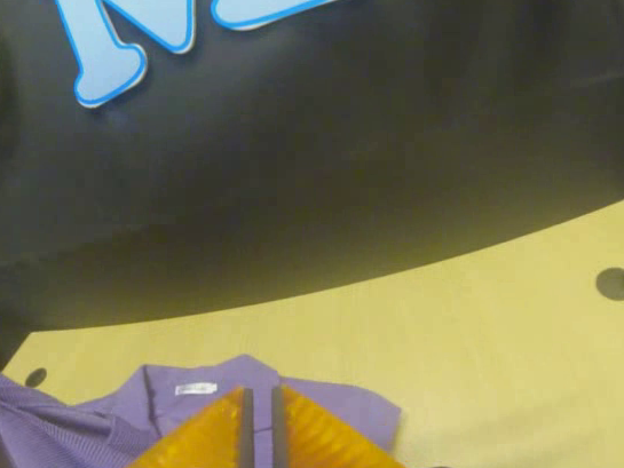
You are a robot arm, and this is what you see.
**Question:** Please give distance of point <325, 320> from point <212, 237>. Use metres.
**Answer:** 0.171 metres

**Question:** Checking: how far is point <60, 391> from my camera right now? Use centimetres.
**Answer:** 40.3 centimetres

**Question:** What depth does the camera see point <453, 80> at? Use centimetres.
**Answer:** 30.5 centimetres

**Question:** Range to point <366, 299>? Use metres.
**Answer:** 0.419 metres

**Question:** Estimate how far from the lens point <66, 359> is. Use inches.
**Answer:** 18.5 inches

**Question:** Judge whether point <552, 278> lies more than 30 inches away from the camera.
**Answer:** no

